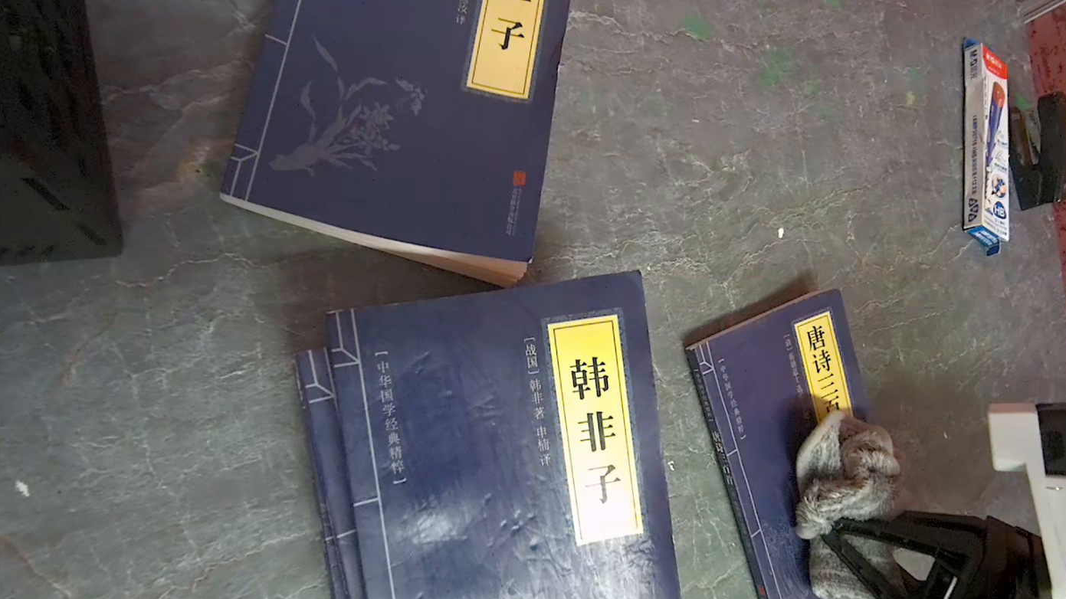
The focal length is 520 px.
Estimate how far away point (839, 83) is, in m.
0.42
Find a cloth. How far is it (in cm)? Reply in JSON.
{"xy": [846, 456], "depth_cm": 33.6}
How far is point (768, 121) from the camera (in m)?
0.38
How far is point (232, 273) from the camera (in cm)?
21.6
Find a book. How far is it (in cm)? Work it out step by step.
Location: (396, 121)
Edges: (267, 24), (553, 105)
Span in pixels = sqrt((553 - 267)**2 + (105 - 24)**2) = 297 px
Physical span ~ 13.1 cm
Distance from the camera = focal length * physical span / span in pixels = 520 * 13.1 / 297 = 22.9 cm
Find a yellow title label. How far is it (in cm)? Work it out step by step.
Location: (815, 328)
Edges: (811, 316), (833, 410)
Span in pixels = sqrt((833 - 811)**2 + (410 - 316)**2) = 97 px
Physical span ~ 6.4 cm
Distance from the camera = focal length * physical span / span in pixels = 520 * 6.4 / 97 = 34.3 cm
